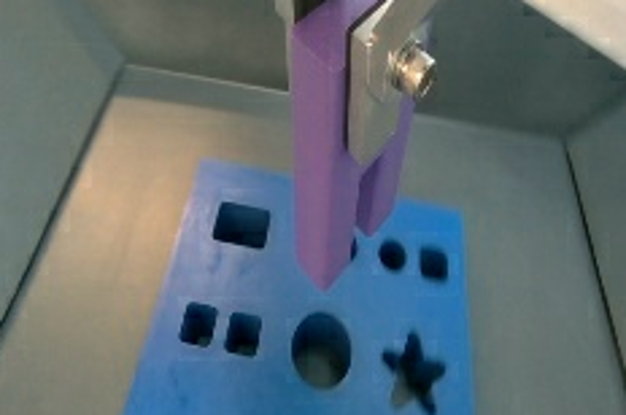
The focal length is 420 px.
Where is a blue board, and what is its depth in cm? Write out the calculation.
Position in the image: (260, 397)
Opposite edges: (147, 347), (468, 347)
Apparent size = 468 − 147 = 321 px
Actual size ≈ 22.7 cm
Depth = focal length × actual size / apparent size = 420 × 22.7 / 321 = 29.7 cm
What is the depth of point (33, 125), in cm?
38.6
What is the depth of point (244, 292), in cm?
31.1
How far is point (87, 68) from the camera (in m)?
0.44
